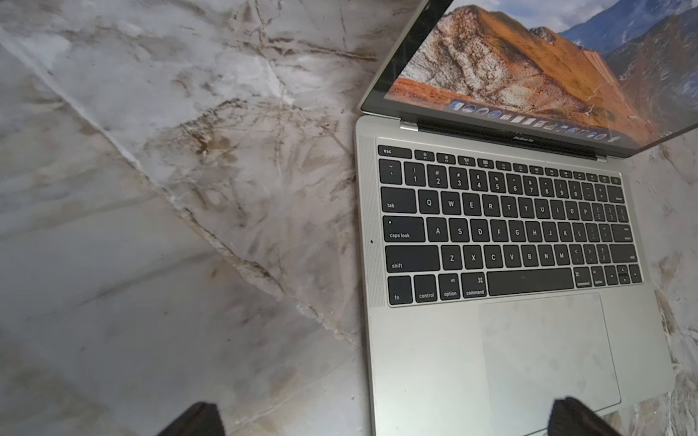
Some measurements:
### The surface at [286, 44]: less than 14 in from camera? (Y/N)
Y

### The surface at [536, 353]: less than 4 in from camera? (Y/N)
N

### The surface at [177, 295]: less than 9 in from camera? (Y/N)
Y

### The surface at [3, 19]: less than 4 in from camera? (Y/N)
N

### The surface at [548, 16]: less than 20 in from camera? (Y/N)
Y

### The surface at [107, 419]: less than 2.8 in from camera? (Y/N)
N

